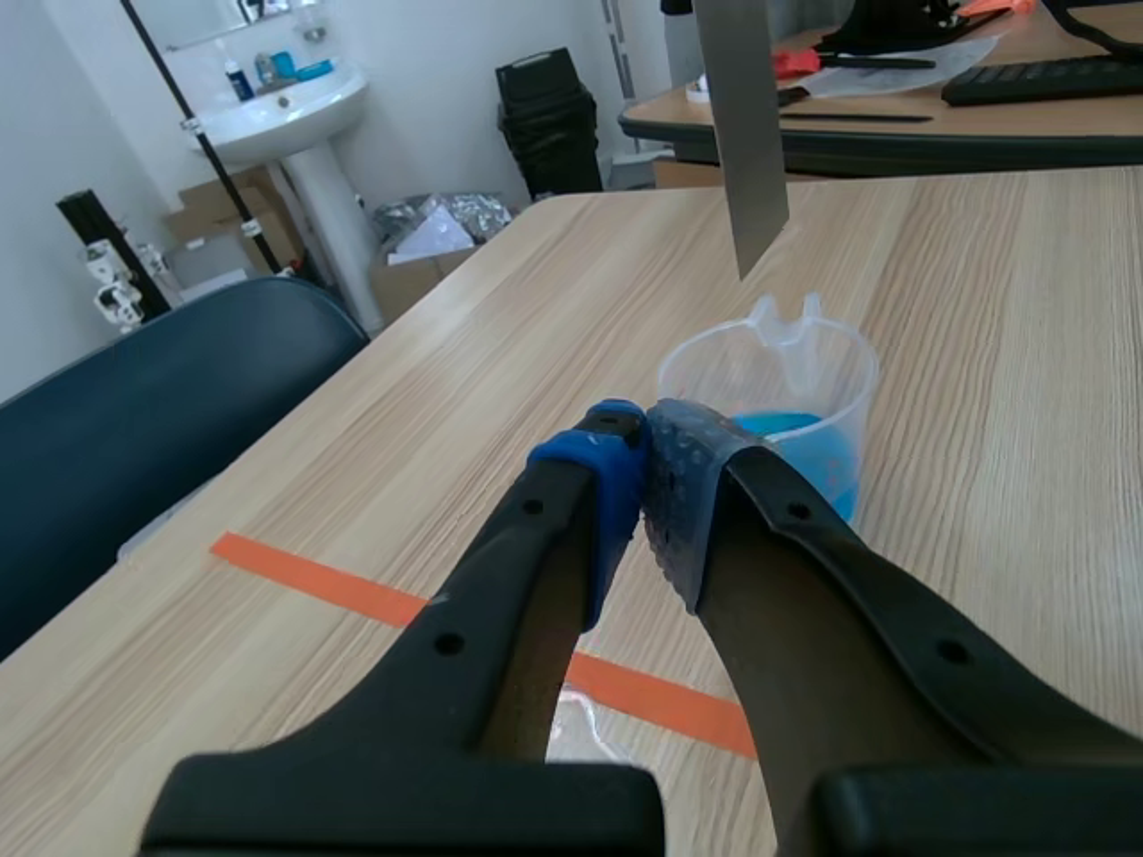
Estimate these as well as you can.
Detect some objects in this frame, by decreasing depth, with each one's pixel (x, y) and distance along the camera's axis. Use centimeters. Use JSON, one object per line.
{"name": "black trash bin", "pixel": [547, 116], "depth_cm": 227.1}
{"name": "cardboard box", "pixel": [397, 290], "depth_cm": 226.3}
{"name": "cardboard box", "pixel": [258, 188], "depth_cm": 223.8}
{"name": "cardboard box", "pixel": [204, 216], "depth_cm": 222.9}
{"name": "white pedestal sink", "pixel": [293, 125], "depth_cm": 207.2}
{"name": "cardboard box", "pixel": [667, 174], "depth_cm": 98.9}
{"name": "red handled tool", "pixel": [786, 65], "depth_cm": 91.8}
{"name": "black keyboard", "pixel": [1101, 75], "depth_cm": 60.4}
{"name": "dark blue chair", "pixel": [100, 449], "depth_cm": 56.0}
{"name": "clear plastic cup", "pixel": [806, 386], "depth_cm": 32.6}
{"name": "orange tape strip", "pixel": [675, 707], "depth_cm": 28.9}

